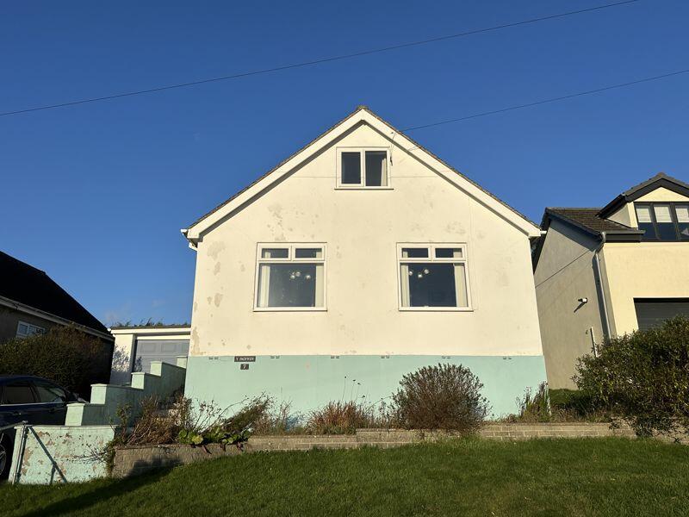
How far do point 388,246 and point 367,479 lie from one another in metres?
6.33

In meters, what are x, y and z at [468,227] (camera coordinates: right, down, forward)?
(3.22, -0.81, 12.63)

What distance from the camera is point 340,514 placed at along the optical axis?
237 inches

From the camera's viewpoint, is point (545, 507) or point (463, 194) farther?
point (463, 194)

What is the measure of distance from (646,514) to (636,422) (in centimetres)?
427

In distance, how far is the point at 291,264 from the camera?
12.4 metres

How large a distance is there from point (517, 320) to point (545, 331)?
1049 centimetres

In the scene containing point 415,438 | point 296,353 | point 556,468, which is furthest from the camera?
point 296,353

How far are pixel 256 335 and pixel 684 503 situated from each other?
8.58 metres

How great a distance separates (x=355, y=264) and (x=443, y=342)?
2.86m

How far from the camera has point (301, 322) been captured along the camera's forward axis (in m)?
11.8

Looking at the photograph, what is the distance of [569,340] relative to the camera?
18656 mm

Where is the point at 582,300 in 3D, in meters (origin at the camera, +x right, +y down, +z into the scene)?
(8.42, 1.48, 17.30)

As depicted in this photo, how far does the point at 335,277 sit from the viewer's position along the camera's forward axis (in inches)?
477

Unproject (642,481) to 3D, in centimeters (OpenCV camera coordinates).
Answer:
(413, 309, 678)

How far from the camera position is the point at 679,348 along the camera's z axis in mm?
9031

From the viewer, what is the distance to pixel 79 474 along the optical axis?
7.99m

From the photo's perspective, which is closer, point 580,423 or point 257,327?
point 580,423

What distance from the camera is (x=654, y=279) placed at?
50.9 feet

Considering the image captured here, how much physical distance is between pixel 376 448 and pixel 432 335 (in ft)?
11.8

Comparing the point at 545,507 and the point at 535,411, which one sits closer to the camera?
the point at 545,507

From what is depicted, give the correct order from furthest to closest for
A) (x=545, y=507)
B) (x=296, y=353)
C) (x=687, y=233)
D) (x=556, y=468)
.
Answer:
(x=687, y=233), (x=296, y=353), (x=556, y=468), (x=545, y=507)

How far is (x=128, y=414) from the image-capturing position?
28.9ft
